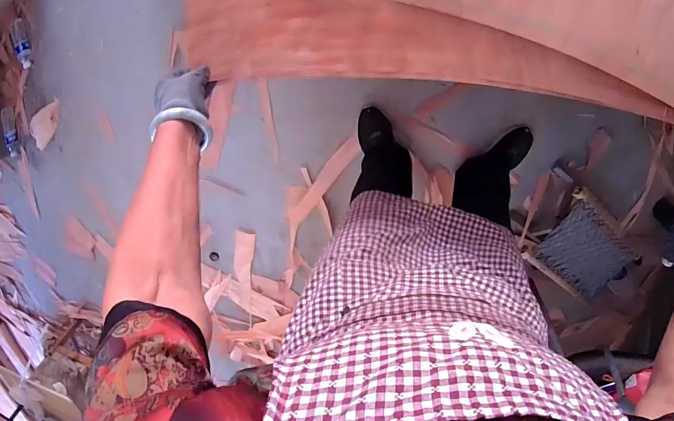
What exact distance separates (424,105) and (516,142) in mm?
282

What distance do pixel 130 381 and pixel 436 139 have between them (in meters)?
1.037

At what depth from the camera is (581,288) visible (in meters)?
0.948

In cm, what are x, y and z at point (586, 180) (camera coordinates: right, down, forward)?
(77.4, -11.5, 102.1)

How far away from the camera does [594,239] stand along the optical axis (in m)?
0.869

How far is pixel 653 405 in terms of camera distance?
0.228 meters

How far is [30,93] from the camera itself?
1.214 metres

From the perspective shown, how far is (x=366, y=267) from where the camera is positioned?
536 millimetres

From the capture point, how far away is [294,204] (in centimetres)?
121.8

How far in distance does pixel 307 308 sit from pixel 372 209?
216mm

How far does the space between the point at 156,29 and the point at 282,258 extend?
2.976 feet

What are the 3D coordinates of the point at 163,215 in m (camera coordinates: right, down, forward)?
(-0.151, 0.001, 0.311)

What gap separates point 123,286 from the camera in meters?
0.260

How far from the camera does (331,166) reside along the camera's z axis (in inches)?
45.46

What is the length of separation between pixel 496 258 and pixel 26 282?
101.79 inches

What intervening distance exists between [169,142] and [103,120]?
1.191 metres

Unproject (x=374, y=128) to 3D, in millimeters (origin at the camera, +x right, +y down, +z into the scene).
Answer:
(104, -231, 1066)

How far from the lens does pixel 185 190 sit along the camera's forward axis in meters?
0.350
